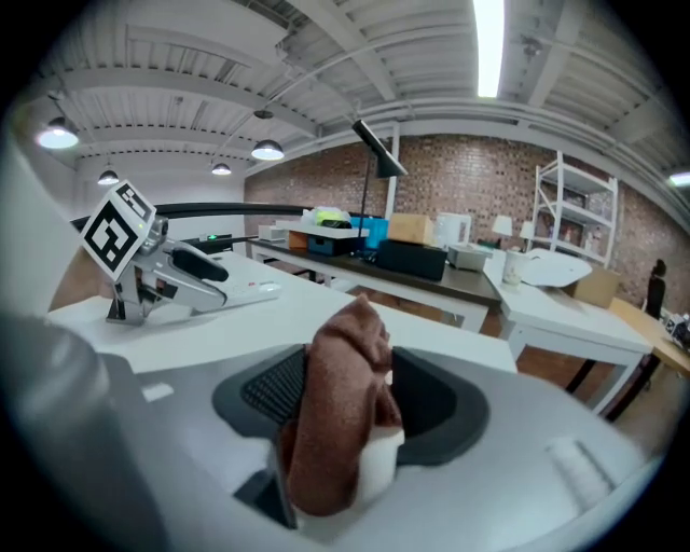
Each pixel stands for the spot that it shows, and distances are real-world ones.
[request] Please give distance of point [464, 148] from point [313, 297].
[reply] I get 2.89 m.
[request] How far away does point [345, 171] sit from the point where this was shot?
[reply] That's 2.89 m.
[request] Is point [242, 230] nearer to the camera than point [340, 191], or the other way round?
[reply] That would be point [340, 191].
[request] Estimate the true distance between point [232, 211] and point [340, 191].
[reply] Straight line: 2.57 m.
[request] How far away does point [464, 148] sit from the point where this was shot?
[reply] Roughly 1.71 m.
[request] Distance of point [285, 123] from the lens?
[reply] 2.33 m, roughly.
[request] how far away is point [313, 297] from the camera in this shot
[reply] The depth is 0.27 m.
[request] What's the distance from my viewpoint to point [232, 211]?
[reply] About 0.84 m.
